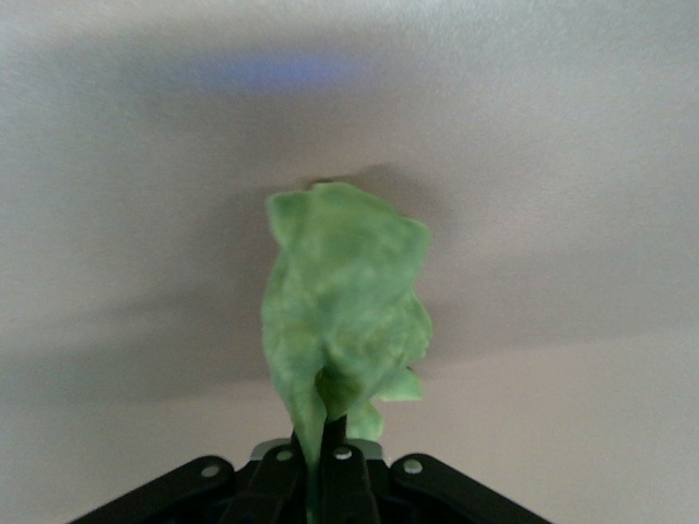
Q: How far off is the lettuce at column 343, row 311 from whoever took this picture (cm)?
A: 12.7 centimetres.
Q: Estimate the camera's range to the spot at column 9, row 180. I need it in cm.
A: 15.3 centimetres.
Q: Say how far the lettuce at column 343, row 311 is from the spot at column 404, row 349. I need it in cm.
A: 3.1 centimetres.
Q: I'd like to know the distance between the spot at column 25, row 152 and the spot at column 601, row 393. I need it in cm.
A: 26.9 centimetres.
